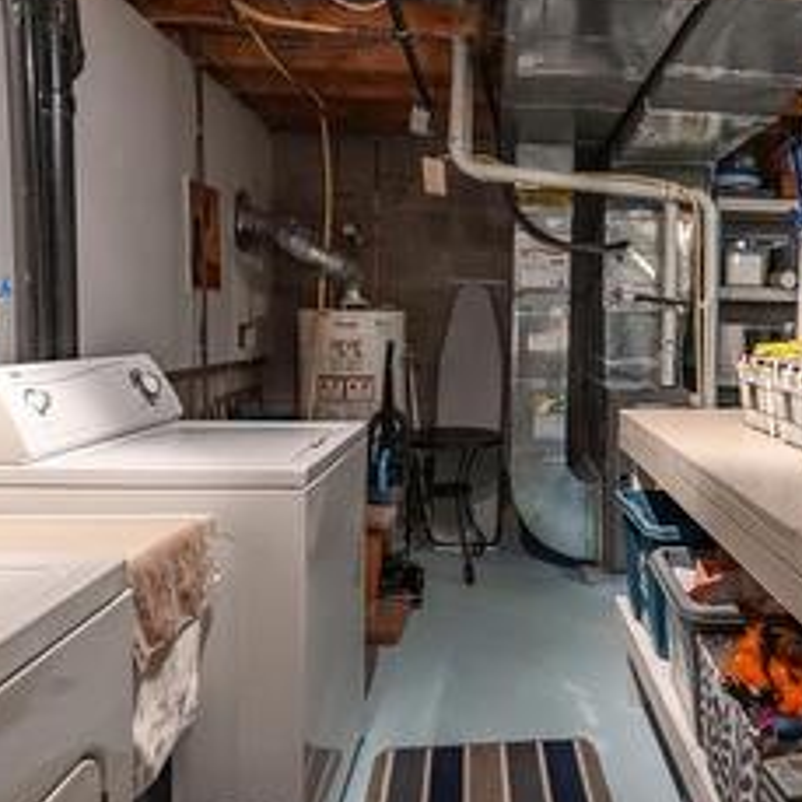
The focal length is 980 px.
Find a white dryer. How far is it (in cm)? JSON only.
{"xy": [260, 558], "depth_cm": 186.3}
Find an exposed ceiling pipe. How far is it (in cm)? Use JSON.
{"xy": [43, 127], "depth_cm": 225.7}
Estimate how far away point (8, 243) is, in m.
2.237
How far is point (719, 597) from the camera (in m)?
1.822
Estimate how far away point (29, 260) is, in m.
2.252
